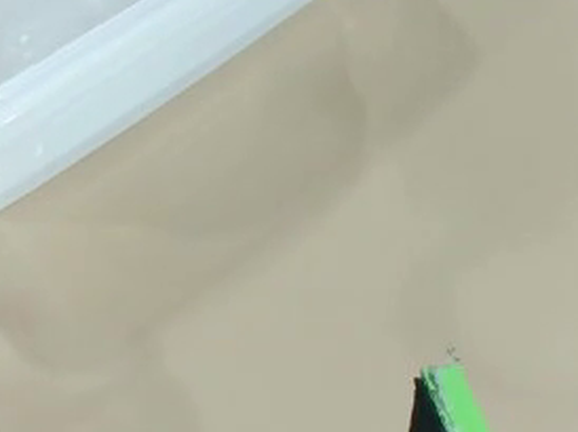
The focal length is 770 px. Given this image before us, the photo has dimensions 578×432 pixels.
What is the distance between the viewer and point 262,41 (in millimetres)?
468

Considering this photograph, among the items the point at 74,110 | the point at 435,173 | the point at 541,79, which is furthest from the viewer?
the point at 541,79

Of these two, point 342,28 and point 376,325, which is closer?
point 376,325

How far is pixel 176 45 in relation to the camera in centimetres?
39.3

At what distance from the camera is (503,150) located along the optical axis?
0.450 m

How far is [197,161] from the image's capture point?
431mm

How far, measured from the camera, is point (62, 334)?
15.12 inches

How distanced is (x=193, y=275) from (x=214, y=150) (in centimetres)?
7.6

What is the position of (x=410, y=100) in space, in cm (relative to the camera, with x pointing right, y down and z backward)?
(7.5, -7.0, -45.9)

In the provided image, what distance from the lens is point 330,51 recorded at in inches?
18.49

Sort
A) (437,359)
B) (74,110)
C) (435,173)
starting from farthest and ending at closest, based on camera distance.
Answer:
(435,173), (437,359), (74,110)

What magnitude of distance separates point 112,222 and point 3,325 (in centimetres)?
8.3

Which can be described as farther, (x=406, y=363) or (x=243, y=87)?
(x=243, y=87)

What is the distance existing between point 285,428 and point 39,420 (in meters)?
0.125

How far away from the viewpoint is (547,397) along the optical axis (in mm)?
391

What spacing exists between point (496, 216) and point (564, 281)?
2.14 inches

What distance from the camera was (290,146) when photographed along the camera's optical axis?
0.440 meters

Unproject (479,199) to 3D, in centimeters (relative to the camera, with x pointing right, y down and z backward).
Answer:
(11.1, -0.9, -43.5)

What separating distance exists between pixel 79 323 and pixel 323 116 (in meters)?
0.185

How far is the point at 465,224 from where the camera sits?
0.428 m

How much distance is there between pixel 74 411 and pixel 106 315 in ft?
0.177

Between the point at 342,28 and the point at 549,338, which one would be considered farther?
the point at 342,28

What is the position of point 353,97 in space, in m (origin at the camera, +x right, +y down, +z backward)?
(0.039, -0.071, -0.456)
